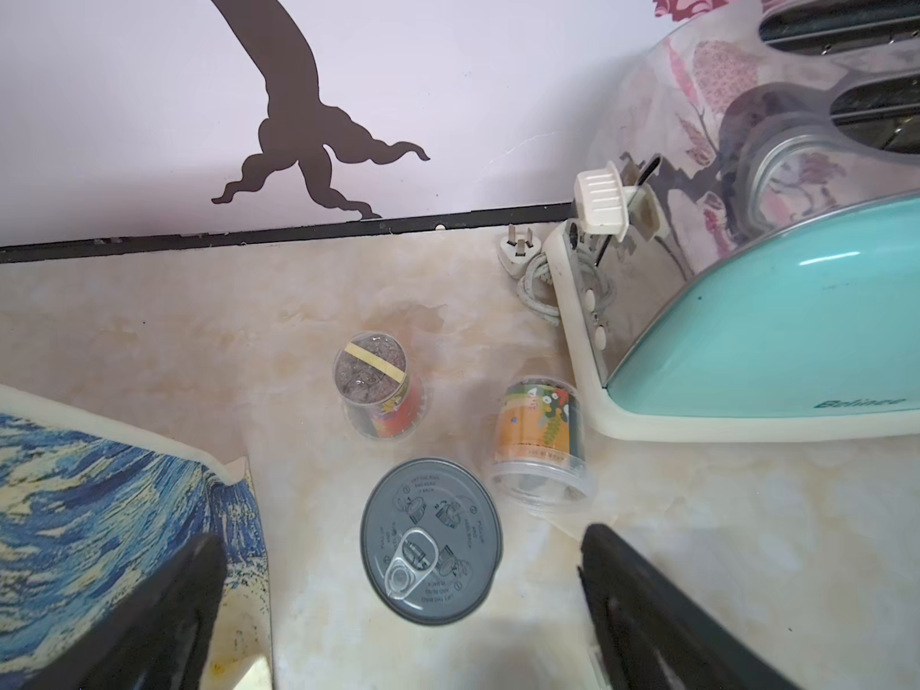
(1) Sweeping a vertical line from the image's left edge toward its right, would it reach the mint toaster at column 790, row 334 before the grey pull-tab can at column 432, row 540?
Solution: No.
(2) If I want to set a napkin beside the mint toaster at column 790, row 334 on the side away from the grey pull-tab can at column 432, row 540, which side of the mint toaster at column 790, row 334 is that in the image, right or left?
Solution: Right.
